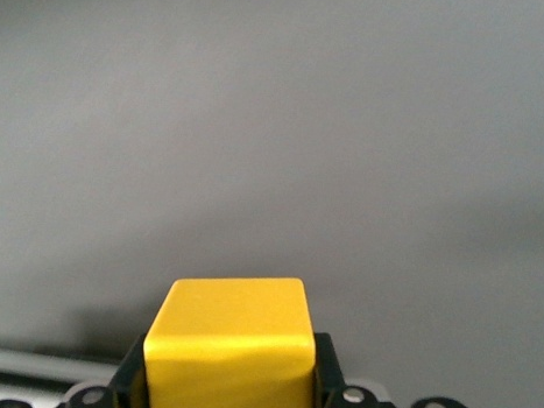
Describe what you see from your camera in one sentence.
A bright yellow block-like object with rounded edges sits at the bottom of the view between black parts with screws, in front of a plain grey surface.
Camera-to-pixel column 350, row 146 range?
Seen from the camera, pixel column 350, row 146 lies at a depth of 43.7cm.
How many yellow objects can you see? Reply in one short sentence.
I can see one yellow object.
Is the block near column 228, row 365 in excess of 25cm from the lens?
no
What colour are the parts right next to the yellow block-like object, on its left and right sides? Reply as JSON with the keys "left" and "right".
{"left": "black", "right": "black"}
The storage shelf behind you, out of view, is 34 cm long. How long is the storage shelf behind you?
34 cm long
